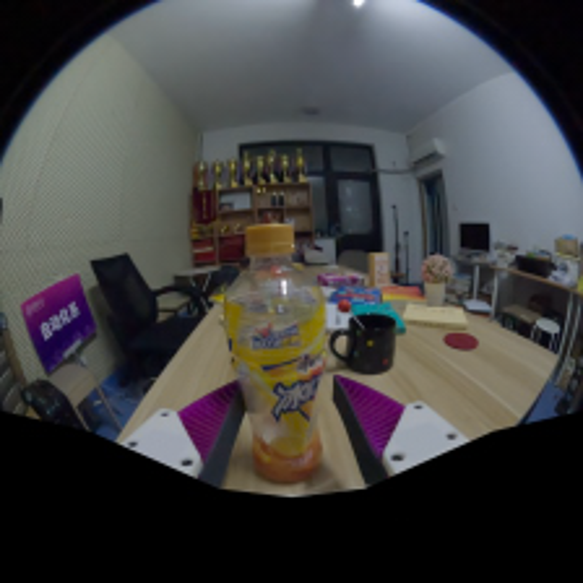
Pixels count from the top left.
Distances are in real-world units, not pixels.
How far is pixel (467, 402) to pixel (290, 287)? Roughly 30.3 cm
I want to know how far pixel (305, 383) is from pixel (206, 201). Roughly 335.3 cm
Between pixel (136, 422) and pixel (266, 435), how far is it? Roughly 21.0 cm
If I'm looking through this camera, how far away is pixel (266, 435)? Roughly 14.6 cm
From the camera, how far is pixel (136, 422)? Roughly 20.8 cm
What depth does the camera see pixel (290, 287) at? Roughly 13.1 cm
